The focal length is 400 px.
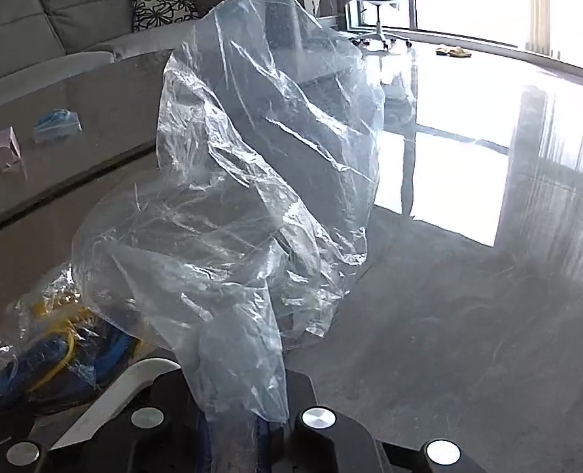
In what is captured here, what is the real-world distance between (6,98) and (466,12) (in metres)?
3.771

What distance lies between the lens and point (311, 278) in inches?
4.51

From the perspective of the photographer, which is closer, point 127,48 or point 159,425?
point 159,425

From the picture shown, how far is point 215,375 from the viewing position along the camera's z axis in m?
0.081

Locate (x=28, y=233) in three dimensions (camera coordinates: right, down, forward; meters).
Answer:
(-0.211, -0.003, 0.274)

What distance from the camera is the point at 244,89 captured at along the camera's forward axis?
0.122 meters

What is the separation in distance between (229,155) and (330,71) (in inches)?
2.09

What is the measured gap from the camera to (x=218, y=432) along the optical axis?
7.7 cm

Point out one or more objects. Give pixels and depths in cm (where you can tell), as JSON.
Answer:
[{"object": "large clear plastic bag", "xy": [255, 181]}, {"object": "blue-and-yellow wrapper", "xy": [52, 358], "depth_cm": 14.3}]

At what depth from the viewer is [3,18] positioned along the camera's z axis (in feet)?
4.785

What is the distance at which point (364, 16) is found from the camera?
368.9cm

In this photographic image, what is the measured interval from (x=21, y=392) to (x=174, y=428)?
0.340 feet

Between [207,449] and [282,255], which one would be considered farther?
[282,255]

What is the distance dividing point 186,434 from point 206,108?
9.2 cm

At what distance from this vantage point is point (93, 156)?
333mm

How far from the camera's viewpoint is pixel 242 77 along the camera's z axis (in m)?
0.122

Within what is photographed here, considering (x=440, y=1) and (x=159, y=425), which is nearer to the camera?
(x=159, y=425)

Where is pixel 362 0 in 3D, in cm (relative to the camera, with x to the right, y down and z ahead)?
(66.3, -196.7, 293.2)
